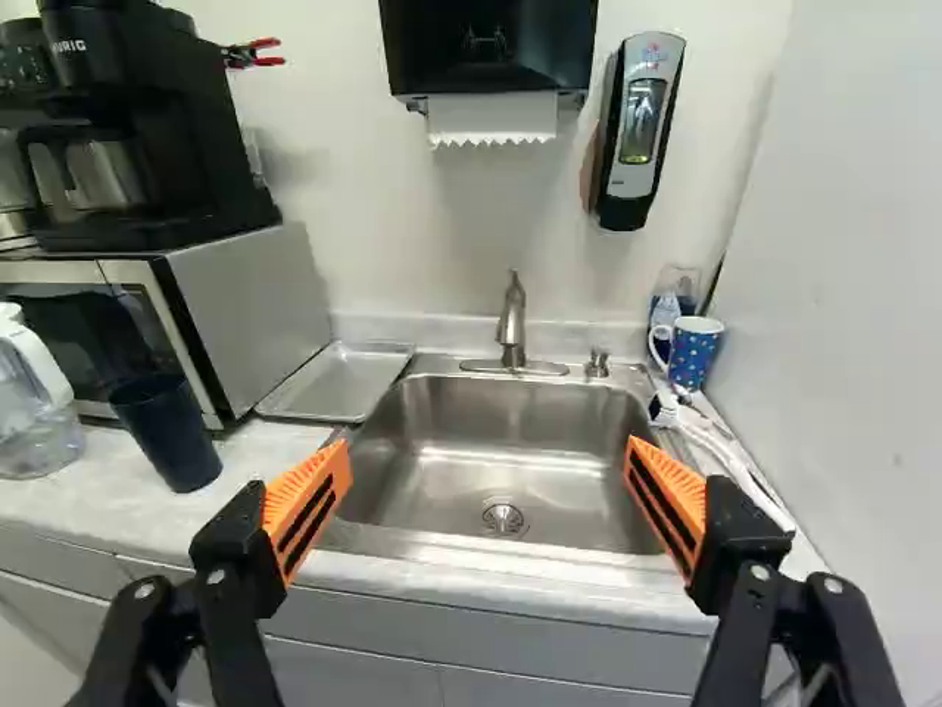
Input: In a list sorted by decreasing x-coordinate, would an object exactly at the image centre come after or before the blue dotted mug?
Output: after
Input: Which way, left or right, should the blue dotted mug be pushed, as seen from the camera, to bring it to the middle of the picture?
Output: left
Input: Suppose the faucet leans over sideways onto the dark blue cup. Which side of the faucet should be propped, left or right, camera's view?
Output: left
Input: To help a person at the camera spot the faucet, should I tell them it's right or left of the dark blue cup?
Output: right
